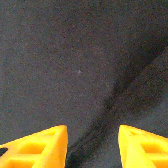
Question for the scene: gripper goes 2.9 centimetres ahead in its facing direction — is the cloth at (65, 62) still beyond it? -> Yes
To get my fingers lined up with the cloth at (65, 62), which way and how far do I move sideways? Use cm. -> 2.6 to the left
how far up or down should you move the gripper, in its own frame, to line up on the cloth at (65, 62)? Use cm. -> 2.3 up
